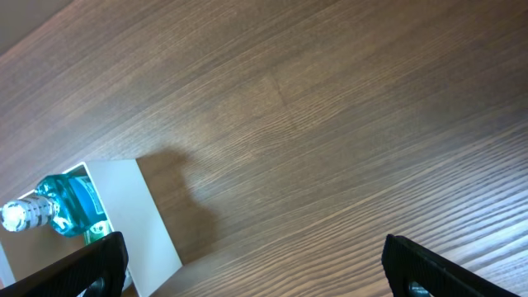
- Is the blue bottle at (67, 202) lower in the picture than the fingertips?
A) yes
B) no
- B)
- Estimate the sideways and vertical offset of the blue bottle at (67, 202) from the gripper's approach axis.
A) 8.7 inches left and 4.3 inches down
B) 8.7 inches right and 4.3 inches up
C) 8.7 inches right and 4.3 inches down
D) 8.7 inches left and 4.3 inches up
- A)
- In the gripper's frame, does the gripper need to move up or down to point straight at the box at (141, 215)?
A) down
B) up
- A)
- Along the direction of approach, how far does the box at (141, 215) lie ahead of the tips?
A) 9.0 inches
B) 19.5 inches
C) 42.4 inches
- A)
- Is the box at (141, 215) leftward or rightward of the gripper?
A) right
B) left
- B)
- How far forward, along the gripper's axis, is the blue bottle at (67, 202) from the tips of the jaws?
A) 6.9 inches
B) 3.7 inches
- A)
